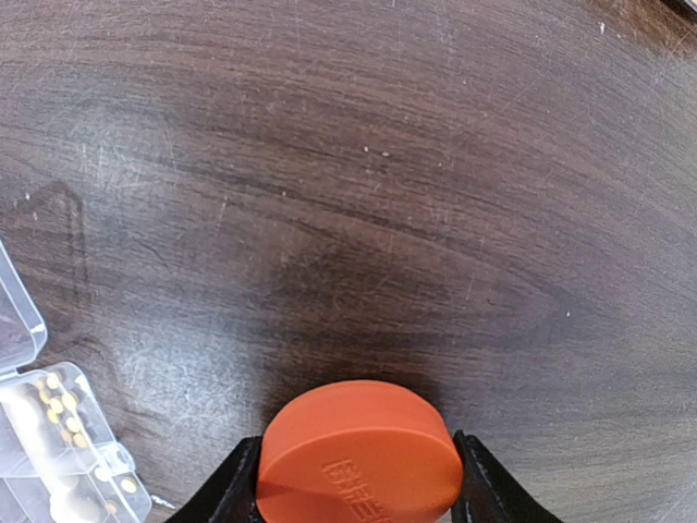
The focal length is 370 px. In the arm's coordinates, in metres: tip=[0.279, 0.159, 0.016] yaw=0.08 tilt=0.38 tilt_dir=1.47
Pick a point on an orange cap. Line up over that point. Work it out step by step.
Orange cap: pixel (356, 451)
Where the gripper would land: (359, 456)
Gap right in the image ≈ -0.002 m
Gap up in the image ≈ 0.014 m
Image right, in the arm's axes = (cos(yaw), sin(yaw)) = (cos(0.08), sin(0.08)) = (0.997, 0.080)
Image up, in the arm's axes = (-sin(yaw), cos(yaw)) = (-0.080, 0.997)
Move = gap right * image right + gap up * image up = -0.002 * (0.997, 0.080) + 0.014 * (-0.080, 0.997) = (-0.003, 0.014) m
Target = tip + move = (0.279, 0.159) + (-0.003, 0.014) = (0.276, 0.173) m
Length of the move = sqrt((-0.003)^2 + 0.014^2) = 0.014 m
Lined up to begin with (within 0.02 m)? 0.014 < 0.02, so yes
